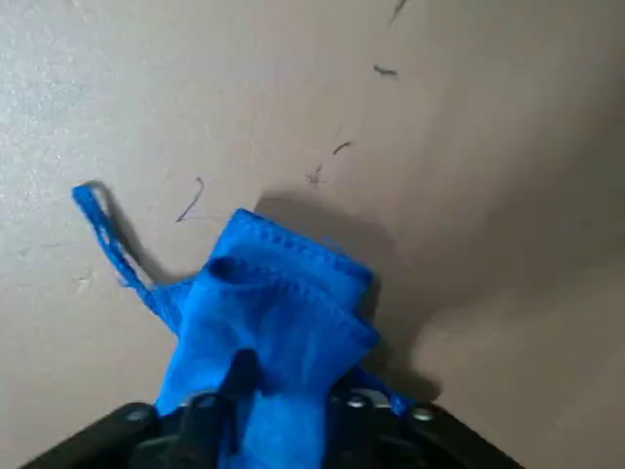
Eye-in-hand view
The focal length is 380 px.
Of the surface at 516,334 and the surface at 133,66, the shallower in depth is the surface at 133,66.
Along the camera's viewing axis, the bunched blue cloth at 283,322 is 13.7 cm out.
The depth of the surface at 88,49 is 11.7 cm.
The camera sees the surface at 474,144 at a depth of 13.2 cm.
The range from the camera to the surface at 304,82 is 12.2 cm.
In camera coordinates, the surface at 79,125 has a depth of 12.8 cm.
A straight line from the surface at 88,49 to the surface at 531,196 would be 16.1 cm long.
